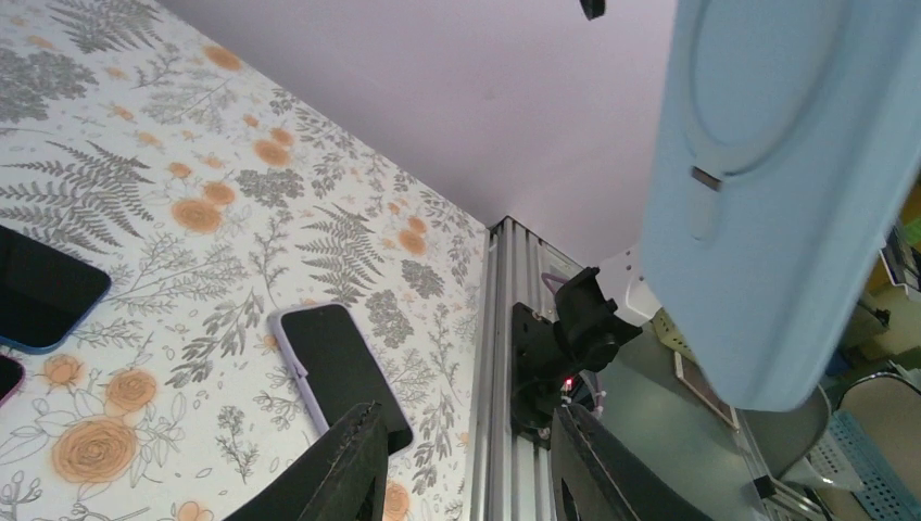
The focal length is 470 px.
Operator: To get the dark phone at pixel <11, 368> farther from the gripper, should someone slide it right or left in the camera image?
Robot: left
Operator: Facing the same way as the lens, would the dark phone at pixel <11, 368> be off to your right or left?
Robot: left
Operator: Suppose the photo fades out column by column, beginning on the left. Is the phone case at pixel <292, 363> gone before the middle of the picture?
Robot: yes
